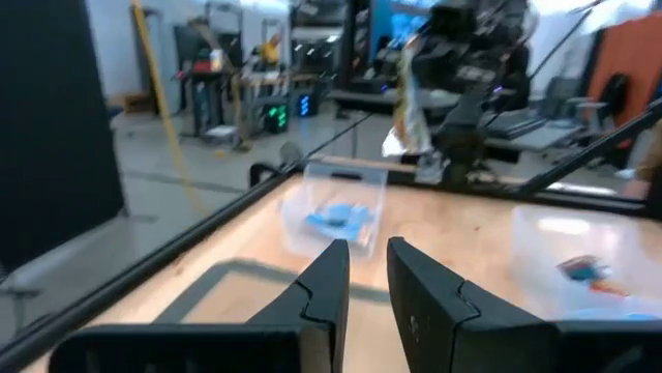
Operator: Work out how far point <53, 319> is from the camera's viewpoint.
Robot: Approx. 308 mm
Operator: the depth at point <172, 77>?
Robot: Approx. 4968 mm
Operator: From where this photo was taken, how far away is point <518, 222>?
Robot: Approx. 414 mm
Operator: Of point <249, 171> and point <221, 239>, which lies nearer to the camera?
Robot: Point <221, 239>
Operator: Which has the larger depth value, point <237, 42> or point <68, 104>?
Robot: Point <237, 42>
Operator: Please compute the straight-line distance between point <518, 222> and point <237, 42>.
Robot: Approx. 4876 mm
